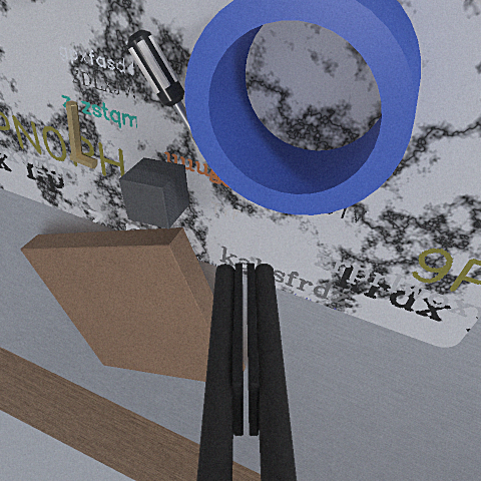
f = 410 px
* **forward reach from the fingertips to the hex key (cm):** 19.7
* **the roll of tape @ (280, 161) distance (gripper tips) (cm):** 12.8
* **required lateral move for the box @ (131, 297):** left
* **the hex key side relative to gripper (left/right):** left
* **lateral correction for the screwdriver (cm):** 4.6 left
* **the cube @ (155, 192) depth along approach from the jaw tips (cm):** 14.7
